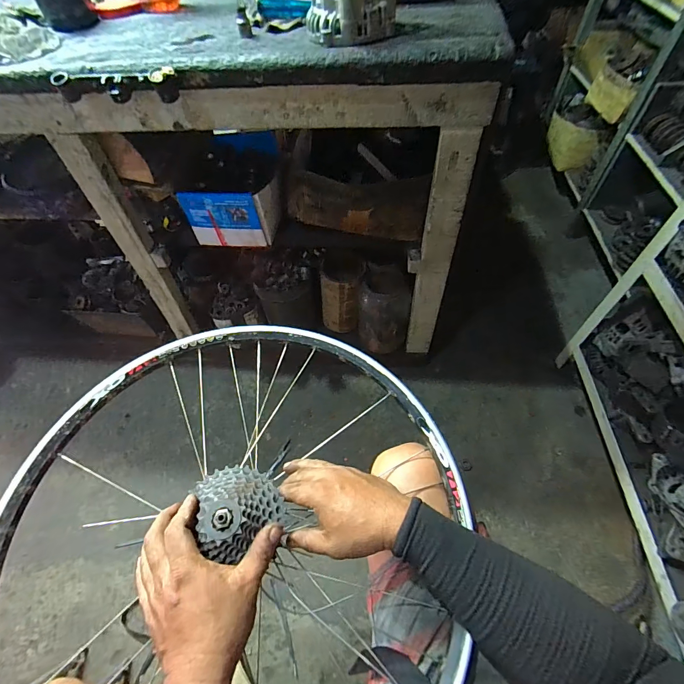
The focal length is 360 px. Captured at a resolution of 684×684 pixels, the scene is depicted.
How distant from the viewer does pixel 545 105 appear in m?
1.754

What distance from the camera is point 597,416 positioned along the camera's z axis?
0.956 meters

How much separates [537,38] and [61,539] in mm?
2679

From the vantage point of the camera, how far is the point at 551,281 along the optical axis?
132.4 centimetres

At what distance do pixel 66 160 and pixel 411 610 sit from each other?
0.963 m

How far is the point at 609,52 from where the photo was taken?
137.8 cm

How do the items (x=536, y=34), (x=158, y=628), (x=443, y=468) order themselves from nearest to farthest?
1. (x=158, y=628)
2. (x=443, y=468)
3. (x=536, y=34)

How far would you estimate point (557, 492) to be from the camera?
94.3cm

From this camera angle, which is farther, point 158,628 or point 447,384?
point 447,384

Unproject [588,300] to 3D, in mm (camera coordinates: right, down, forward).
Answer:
(929, -156, 1364)

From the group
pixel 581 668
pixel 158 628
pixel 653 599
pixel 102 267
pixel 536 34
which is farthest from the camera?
pixel 536 34

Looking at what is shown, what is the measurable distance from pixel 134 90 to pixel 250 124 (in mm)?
180

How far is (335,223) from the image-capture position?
2.748 ft

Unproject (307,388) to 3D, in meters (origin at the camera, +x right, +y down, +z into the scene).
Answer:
(-0.110, 0.149, 1.156)

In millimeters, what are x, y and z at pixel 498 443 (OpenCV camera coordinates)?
(445, 289, 1032)

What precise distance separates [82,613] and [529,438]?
1.211 metres

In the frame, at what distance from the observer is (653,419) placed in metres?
0.791

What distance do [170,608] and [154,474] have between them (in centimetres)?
81.7

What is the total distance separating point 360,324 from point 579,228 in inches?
41.85

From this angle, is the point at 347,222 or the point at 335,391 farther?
the point at 335,391

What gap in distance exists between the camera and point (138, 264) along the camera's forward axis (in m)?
0.910

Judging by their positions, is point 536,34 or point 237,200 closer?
point 237,200

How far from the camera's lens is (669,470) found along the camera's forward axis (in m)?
0.771
